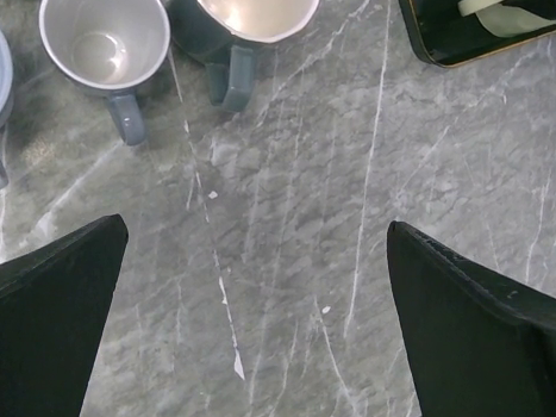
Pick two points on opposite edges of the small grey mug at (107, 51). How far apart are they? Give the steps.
Physical size ≈ 6.7 cm
Opposite edges: (73, 82), (162, 5)
Size in the image = √((162 - 73)² + (82 - 5)²) = 118 px
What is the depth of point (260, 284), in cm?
38.2
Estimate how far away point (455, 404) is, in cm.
9.3
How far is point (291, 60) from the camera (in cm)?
39.5
